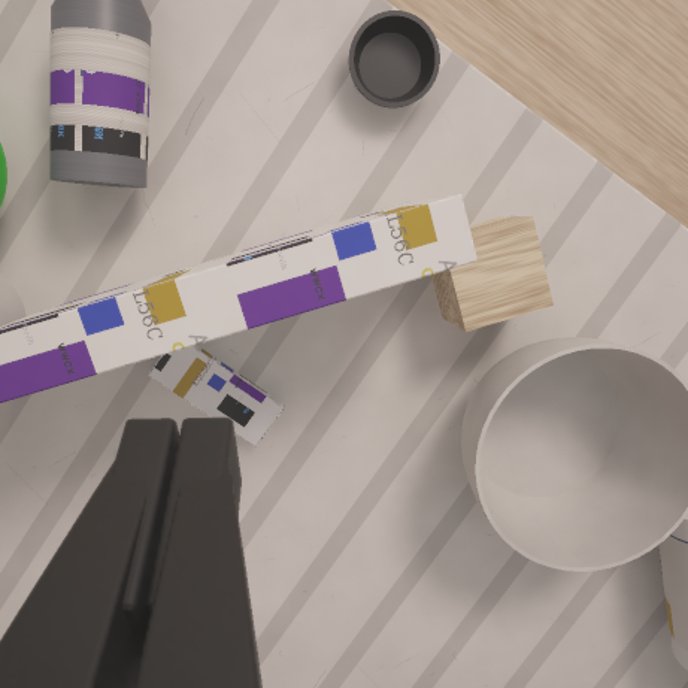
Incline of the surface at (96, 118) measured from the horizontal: 10°
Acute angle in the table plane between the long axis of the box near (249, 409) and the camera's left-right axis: 37°
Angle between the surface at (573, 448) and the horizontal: 0°
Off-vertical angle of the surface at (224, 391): 90°
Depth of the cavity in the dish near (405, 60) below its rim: 1.5 centimeters
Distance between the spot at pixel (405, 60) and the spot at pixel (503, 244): 12.6 centimeters
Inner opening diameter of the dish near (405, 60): 4.7 centimeters
